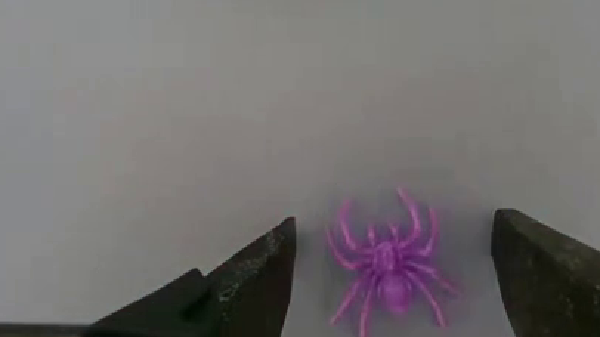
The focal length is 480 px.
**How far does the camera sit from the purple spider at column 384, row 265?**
10.5 centimetres

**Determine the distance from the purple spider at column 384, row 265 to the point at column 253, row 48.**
5.8 centimetres

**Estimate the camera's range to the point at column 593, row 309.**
6.7 centimetres

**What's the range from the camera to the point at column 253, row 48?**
11.2 centimetres

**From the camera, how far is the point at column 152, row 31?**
11.4 centimetres

